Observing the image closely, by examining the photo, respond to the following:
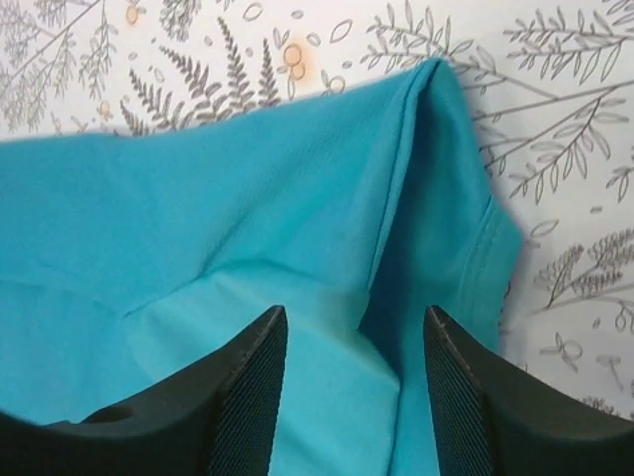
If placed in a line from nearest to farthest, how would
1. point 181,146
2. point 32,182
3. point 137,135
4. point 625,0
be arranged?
1. point 625,0
2. point 181,146
3. point 137,135
4. point 32,182

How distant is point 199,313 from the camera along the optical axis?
9.72 inches

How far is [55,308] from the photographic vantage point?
39.0 cm

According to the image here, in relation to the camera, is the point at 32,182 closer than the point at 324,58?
No

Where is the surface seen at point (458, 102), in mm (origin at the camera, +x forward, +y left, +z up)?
(154, -42, 40)

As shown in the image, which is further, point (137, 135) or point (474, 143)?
point (137, 135)

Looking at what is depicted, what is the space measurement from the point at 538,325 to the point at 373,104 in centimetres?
8.9

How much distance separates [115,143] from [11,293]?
0.757ft

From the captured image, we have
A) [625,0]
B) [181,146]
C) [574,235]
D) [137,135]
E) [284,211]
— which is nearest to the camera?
[625,0]

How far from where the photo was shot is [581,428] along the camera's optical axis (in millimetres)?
63

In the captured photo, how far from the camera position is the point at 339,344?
199mm

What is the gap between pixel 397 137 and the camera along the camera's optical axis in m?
0.160

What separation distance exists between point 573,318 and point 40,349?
0.404m

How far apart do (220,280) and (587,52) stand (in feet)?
0.555

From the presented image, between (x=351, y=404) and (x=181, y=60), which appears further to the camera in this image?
(x=181, y=60)

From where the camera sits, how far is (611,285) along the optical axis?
14.7 centimetres

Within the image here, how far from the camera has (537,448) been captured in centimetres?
5.1

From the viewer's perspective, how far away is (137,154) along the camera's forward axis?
0.867ft

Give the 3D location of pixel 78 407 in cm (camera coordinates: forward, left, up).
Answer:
(40.5, 17.9, -12.7)

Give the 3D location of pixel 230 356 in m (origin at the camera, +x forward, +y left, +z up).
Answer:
(0.104, 0.017, -0.023)

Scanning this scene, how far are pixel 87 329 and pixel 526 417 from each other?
0.351 metres

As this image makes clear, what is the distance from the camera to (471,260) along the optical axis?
0.531 feet

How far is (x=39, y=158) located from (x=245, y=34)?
7.51 inches
